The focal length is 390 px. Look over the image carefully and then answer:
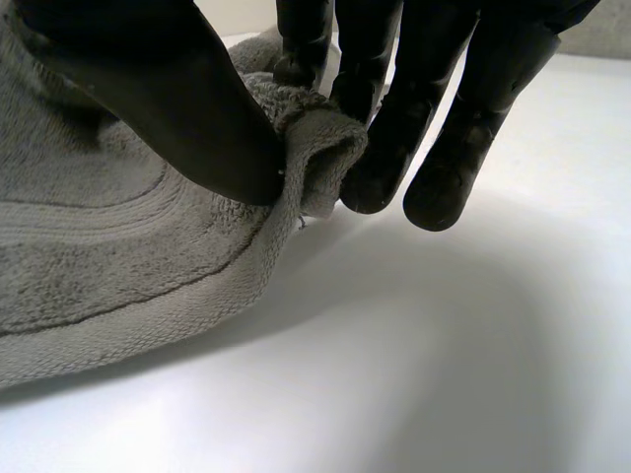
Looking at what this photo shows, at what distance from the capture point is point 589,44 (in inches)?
22.56

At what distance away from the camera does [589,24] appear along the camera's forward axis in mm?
565
